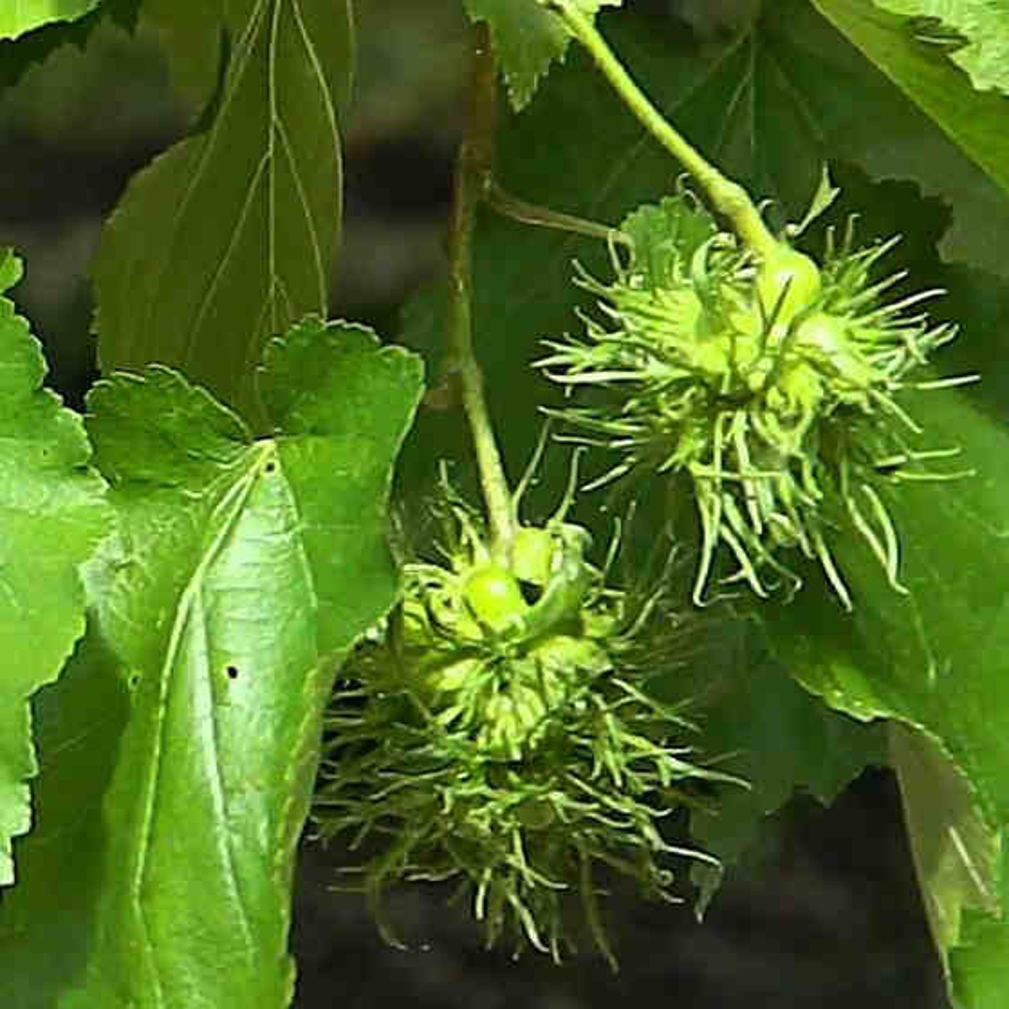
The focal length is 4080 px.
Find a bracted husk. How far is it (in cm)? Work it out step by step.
Pixel: (513, 737)
Endpoints: (517, 950), (524, 527)
Apparent size = sqrt((524 - 517)^2 + (950 - 527)^2) = 423 px
Real size ≈ 6.0 cm
Depth = focal length * real size / apparent size = 4080 * 6.0 / 423 = 57.9 cm
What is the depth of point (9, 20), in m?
0.61
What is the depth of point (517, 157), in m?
0.68
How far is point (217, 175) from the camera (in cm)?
68.2
